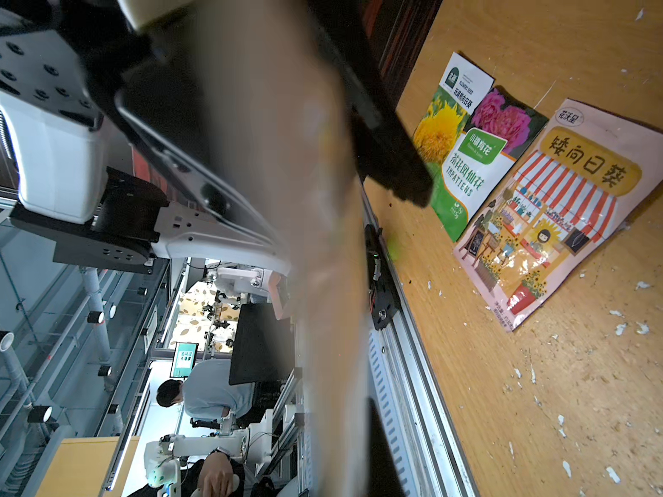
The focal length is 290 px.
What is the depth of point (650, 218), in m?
0.187
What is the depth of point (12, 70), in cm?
16.4
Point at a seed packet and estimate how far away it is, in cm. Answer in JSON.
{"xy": [598, 162], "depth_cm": 22.1}
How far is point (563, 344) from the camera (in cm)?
22.2
